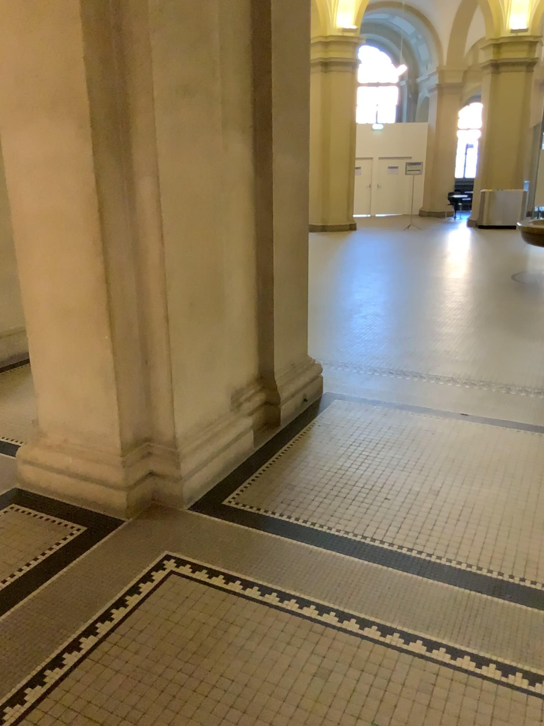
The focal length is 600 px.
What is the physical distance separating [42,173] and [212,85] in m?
0.92

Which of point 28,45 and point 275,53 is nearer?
point 28,45

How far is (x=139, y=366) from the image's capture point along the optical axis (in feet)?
9.31

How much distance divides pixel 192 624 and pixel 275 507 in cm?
82

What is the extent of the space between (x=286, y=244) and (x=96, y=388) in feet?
5.01

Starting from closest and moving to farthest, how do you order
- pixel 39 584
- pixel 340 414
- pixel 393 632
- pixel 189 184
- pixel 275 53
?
1. pixel 393 632
2. pixel 39 584
3. pixel 189 184
4. pixel 275 53
5. pixel 340 414

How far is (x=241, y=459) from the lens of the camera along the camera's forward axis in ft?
10.9

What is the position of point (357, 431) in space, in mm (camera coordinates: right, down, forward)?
(531, 468, 3697)

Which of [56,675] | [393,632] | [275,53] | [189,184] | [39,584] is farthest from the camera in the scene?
[275,53]

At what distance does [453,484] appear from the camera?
3.04 meters

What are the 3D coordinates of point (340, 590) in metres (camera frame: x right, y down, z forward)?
(0.26, 0.90, 2.29)

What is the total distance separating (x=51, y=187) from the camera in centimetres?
261

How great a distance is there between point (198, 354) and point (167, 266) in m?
0.51

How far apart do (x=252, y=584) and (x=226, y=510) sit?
0.55m

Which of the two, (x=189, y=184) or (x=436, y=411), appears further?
(x=436, y=411)

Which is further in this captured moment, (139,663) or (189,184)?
(189,184)

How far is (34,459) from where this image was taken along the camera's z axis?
3037 mm

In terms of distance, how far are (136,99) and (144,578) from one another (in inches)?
76.5

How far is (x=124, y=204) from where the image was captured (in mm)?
2588

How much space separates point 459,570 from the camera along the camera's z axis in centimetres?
239

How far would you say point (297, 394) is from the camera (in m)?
3.92

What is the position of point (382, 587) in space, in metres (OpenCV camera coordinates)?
(0.43, 0.89, 2.30)

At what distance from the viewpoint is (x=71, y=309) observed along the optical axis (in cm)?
276
